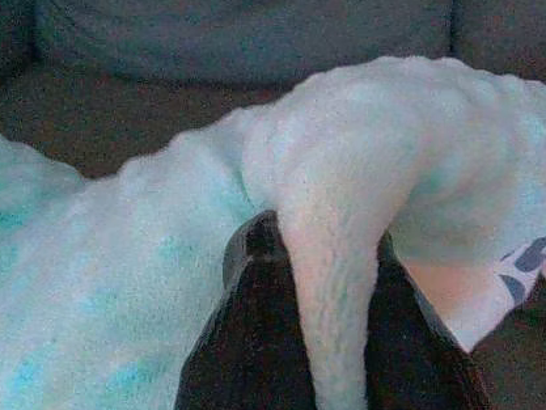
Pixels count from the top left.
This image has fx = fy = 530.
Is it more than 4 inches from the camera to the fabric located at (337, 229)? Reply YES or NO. NO
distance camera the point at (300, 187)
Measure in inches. 3.0 inches
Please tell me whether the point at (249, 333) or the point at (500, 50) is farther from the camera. The point at (500, 50)
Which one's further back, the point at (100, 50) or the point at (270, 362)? The point at (100, 50)
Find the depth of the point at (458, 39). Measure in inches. 22.0 inches
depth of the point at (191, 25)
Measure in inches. 21.9 inches
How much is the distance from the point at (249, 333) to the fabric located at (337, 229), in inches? 0.7 inches
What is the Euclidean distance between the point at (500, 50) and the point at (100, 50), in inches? 17.4 inches
